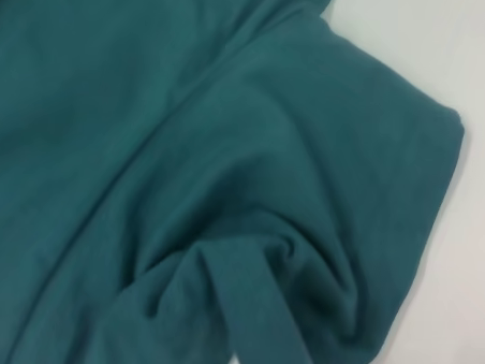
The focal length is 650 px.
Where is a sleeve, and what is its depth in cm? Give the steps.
Position in the image: (292, 186)
Edge pixels: (133, 163), (415, 268)
Size in pixels = sqrt((415 - 133)^2 + (268 - 163)^2) = 301 px
Actual size ≈ 11.0 cm
Distance from the camera = focal length * actual size / size in pixels = 650 * 11.0 / 301 = 23.8 cm
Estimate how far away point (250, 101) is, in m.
0.254
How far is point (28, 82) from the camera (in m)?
0.253
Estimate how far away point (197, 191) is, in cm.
23.9
